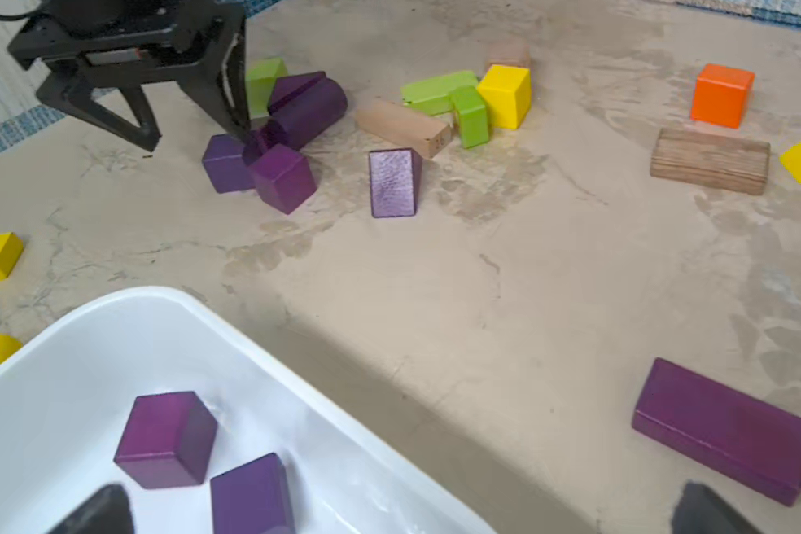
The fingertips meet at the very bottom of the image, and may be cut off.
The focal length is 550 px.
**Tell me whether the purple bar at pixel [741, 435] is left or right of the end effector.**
right

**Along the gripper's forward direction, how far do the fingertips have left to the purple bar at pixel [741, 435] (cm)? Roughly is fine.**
9 cm

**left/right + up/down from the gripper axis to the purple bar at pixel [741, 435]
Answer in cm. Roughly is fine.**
right 13 cm / down 8 cm

